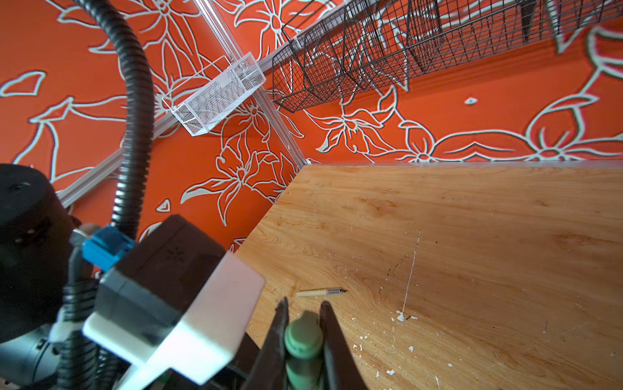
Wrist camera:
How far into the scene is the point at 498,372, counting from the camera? 27.4 centimeters.
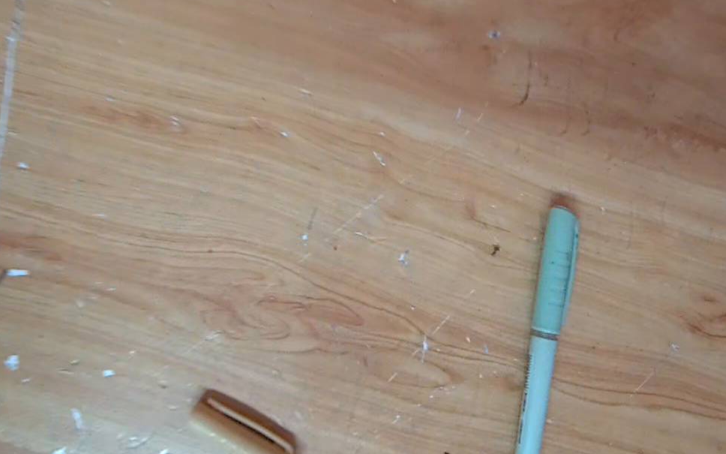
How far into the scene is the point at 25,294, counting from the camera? 24.2 centimeters.
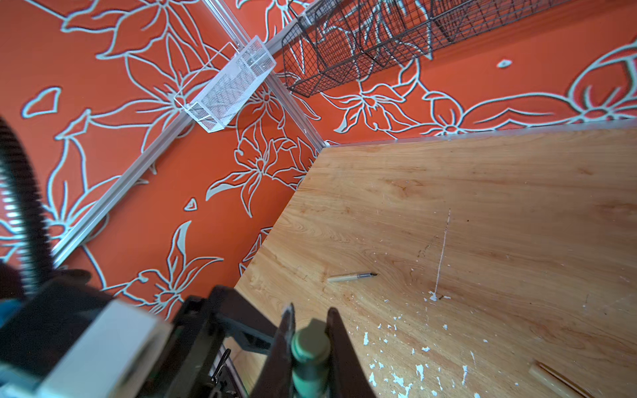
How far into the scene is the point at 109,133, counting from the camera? 55.1 centimeters.
